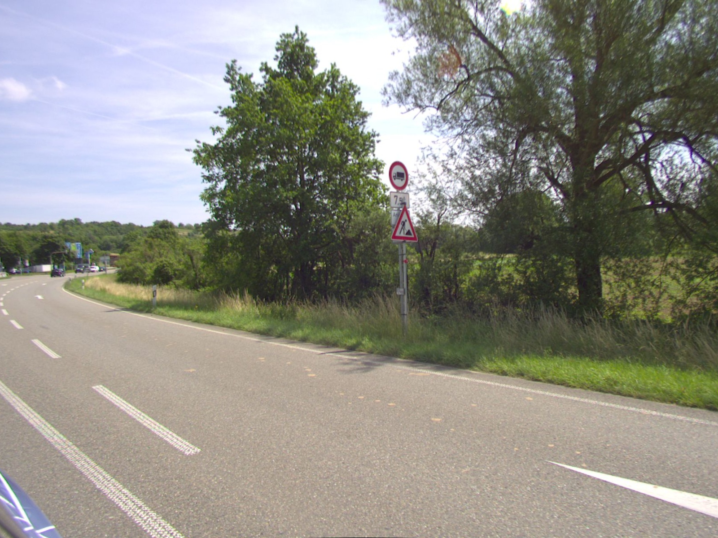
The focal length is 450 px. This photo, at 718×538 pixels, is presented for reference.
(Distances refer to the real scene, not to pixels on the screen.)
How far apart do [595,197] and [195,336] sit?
1165 centimetres

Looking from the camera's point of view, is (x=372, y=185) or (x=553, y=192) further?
(x=372, y=185)

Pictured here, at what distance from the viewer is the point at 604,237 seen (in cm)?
1243

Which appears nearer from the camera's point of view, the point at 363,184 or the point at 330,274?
the point at 330,274

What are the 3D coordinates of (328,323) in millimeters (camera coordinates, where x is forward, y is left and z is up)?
(12095, 812, -1417)

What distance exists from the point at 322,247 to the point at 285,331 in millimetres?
13305

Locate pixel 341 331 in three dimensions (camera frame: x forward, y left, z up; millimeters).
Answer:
(10851, 412, -1470)

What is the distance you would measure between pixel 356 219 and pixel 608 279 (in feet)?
38.2

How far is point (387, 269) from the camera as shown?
60.9 feet

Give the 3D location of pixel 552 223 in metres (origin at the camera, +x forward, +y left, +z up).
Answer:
(12.35, -5.36, 1.22)

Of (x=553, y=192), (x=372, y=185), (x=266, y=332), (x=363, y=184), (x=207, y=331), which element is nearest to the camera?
(x=266, y=332)

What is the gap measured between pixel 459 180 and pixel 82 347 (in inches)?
440

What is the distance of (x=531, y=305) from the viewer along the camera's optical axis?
15.3 m

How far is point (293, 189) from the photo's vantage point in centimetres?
2234

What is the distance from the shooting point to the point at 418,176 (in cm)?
1727

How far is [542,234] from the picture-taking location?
14.3 metres

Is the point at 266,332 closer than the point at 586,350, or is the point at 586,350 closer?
the point at 586,350

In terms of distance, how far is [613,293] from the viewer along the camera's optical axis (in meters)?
13.2

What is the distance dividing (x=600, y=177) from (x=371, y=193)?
33.4ft

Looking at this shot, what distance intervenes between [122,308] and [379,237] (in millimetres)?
12177

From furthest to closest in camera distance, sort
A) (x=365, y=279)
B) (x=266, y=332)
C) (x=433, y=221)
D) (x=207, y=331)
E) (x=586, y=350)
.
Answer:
(x=365, y=279) → (x=433, y=221) → (x=207, y=331) → (x=266, y=332) → (x=586, y=350)

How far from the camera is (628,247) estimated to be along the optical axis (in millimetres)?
11796

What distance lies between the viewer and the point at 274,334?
1060 centimetres
